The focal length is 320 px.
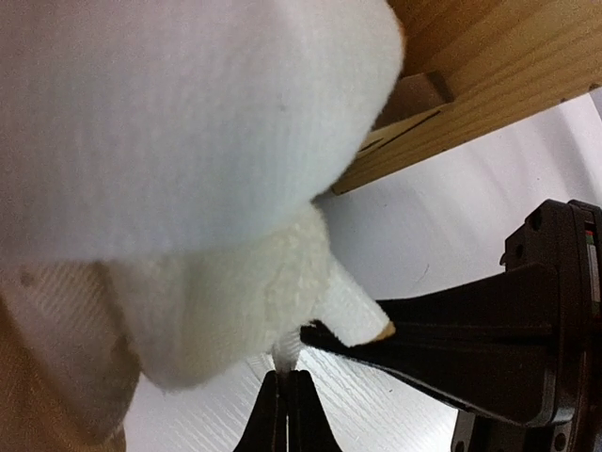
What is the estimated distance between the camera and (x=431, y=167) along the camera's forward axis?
18.4cm

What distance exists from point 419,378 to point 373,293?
99 mm

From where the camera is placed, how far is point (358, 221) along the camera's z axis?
0.17 metres

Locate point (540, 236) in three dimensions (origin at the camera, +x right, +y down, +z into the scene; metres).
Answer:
(0.080, 0.005, 0.081)

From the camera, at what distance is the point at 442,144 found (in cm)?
8.0

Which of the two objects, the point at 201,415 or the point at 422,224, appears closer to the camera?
the point at 201,415

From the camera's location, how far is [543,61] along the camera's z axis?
0.139 feet

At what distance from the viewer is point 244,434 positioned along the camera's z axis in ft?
0.20

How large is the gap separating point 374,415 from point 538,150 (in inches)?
9.83

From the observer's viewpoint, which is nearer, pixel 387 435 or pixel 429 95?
pixel 429 95

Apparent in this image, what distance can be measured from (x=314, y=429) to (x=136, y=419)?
12.5cm

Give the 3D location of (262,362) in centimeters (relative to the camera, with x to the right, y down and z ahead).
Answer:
(-1.5, 7.1, 15.1)

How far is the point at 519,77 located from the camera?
0.05 metres

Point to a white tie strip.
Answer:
(290,353)

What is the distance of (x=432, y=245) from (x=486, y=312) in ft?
0.39

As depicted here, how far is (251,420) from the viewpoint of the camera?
6.6cm

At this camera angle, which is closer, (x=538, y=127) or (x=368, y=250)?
(x=368, y=250)

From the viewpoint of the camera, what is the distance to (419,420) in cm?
16.8
